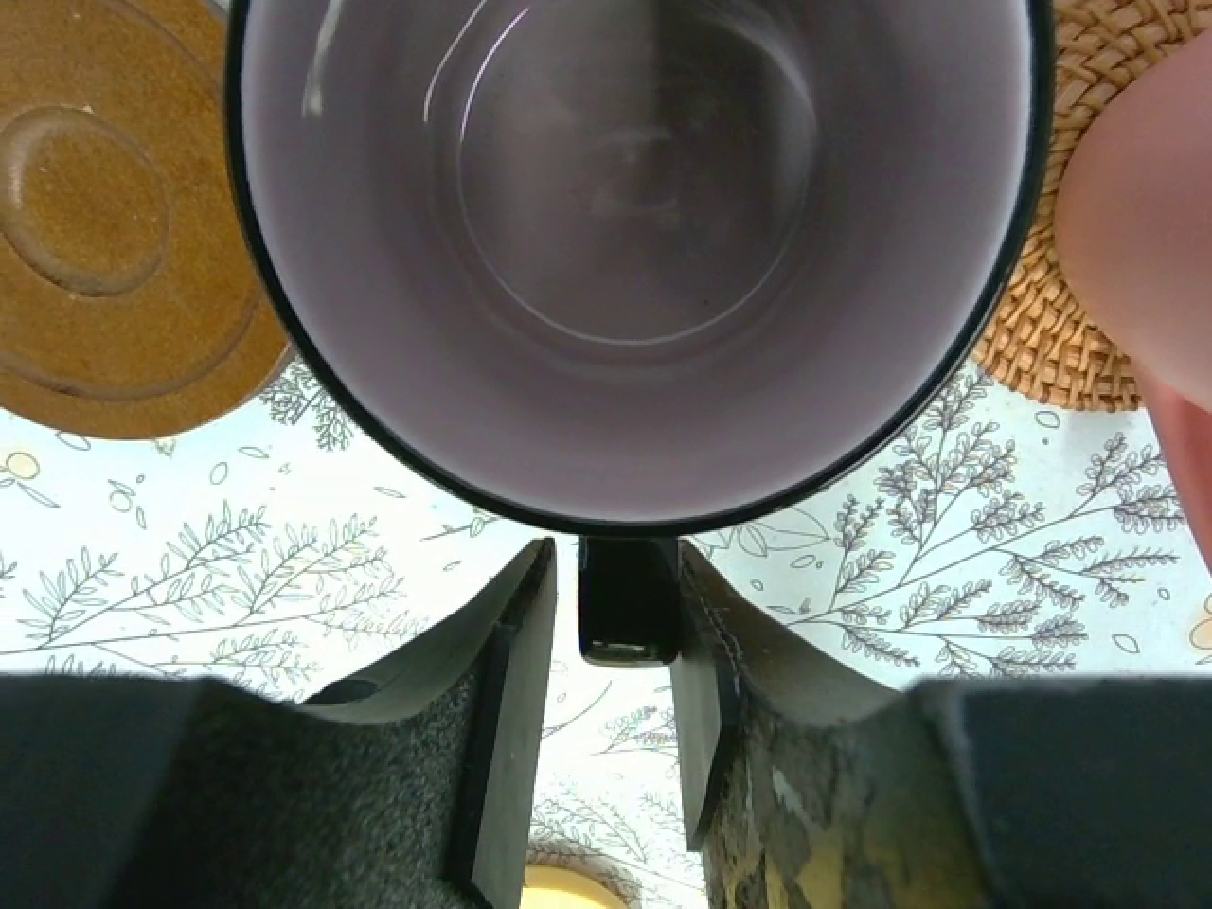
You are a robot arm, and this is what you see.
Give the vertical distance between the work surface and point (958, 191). 86 millimeters
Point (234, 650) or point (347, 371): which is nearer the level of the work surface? Point (234, 650)
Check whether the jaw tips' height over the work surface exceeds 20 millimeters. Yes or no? Yes
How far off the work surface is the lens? 181 millimeters
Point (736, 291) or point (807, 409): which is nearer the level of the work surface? Point (736, 291)
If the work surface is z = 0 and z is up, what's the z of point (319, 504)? 0 millimeters
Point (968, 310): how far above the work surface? 94 millimeters
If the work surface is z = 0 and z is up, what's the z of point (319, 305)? 93 millimeters
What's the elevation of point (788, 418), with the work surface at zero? 85 millimeters
